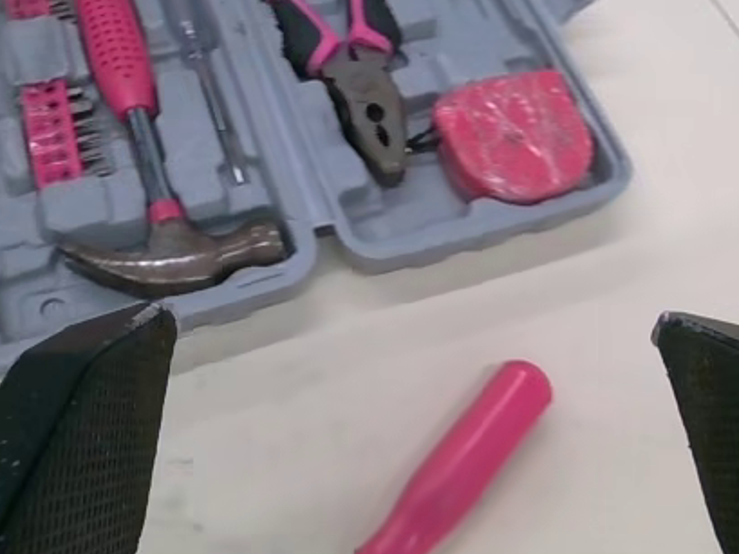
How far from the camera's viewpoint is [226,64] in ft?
0.91

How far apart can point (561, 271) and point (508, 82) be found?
0.259ft

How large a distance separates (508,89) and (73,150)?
167 millimetres

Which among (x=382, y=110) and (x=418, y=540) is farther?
(x=382, y=110)

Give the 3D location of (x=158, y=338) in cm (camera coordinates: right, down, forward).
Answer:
(-2.8, 0.8, 9.4)

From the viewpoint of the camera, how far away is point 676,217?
285 millimetres

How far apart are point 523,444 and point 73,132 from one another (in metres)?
0.20

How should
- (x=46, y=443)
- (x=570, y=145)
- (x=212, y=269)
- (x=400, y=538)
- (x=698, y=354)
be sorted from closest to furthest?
(x=46, y=443) < (x=698, y=354) < (x=400, y=538) < (x=212, y=269) < (x=570, y=145)

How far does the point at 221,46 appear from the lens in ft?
0.92

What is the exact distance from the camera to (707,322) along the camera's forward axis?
9.4 centimetres

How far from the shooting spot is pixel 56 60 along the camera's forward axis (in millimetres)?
270

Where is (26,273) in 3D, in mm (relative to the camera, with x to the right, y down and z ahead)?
(-117, -1, 241)

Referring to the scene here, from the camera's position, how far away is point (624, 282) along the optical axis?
27.0 centimetres

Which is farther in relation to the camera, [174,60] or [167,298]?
[174,60]

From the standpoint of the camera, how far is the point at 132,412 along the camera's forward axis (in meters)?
0.08

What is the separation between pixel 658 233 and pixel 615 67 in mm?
85

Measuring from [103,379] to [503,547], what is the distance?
0.18 metres

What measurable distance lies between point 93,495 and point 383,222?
0.20m

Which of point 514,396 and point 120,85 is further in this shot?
point 120,85

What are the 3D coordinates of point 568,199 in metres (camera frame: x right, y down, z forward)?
(0.074, -0.029, 0.265)

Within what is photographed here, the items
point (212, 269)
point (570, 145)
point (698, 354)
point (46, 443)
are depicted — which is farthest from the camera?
point (570, 145)

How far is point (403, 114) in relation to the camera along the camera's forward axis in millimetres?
277

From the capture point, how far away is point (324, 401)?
243mm
